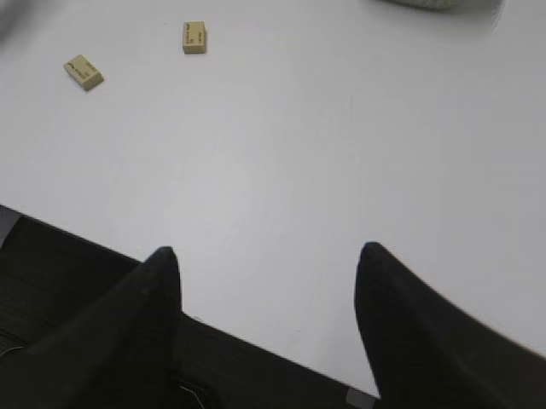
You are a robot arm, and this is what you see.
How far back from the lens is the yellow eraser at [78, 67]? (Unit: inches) It's about 15.8 inches away.
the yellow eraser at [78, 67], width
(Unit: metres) About 0.020 metres, judging by the image.
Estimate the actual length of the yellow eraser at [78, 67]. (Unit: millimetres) I make the yellow eraser at [78, 67] about 33 millimetres.
